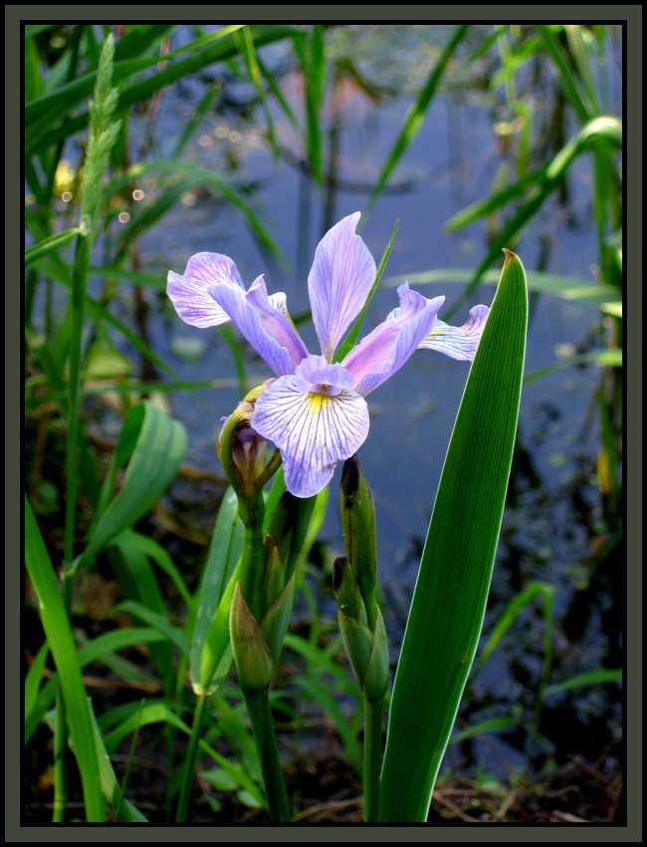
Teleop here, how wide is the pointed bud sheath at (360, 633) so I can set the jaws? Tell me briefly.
It's about 0.5in across.
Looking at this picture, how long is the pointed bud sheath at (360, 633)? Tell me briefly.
close to 1.7in
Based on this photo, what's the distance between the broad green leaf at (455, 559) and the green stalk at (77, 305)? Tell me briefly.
It's about 6.1in.
